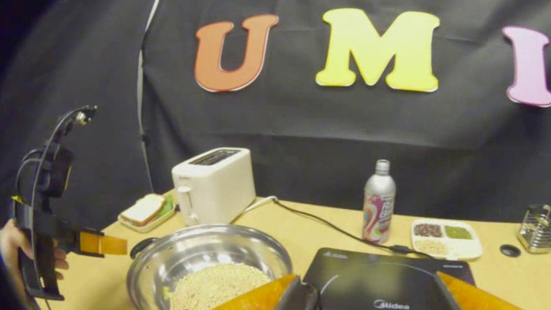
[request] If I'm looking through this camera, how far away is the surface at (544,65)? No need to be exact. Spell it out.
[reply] forty centimetres
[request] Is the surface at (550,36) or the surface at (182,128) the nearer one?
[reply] the surface at (550,36)
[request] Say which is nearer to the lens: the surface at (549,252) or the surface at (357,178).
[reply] the surface at (549,252)
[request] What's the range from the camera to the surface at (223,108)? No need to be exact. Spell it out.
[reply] eighty-eight centimetres
